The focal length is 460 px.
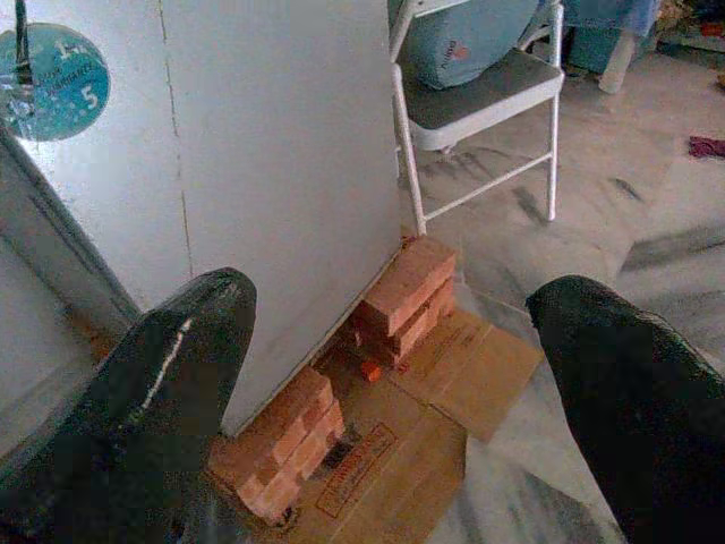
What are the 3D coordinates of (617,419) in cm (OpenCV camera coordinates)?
(4.1, 2.4, 7.3)

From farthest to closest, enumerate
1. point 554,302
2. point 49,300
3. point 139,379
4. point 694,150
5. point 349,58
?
point 694,150
point 49,300
point 349,58
point 554,302
point 139,379

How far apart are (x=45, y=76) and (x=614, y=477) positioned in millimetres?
373

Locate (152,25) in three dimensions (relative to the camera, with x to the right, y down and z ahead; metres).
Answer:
(-0.158, -0.182, 0.345)

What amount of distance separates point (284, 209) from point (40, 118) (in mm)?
273

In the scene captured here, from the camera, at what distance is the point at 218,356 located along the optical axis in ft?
0.27

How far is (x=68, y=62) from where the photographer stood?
0.31 metres

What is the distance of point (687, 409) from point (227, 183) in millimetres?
450

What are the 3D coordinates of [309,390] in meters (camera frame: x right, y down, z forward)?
(-0.082, 0.192, 0.724)

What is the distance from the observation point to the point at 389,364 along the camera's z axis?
917 millimetres

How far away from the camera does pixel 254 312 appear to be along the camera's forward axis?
11.1 cm

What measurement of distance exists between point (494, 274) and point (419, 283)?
0.33 metres

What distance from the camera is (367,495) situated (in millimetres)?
785

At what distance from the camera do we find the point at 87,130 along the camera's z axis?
1.106 feet

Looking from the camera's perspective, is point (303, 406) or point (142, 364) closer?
point (142, 364)

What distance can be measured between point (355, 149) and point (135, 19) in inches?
13.14

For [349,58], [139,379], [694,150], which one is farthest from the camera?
[694,150]

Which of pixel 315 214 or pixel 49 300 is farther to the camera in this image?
pixel 49 300

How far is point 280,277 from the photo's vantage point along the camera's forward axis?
1.959 ft

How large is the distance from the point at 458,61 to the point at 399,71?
160 millimetres

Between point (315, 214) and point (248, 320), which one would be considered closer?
point (248, 320)

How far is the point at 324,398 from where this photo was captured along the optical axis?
74.0cm

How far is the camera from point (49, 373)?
0.91 m
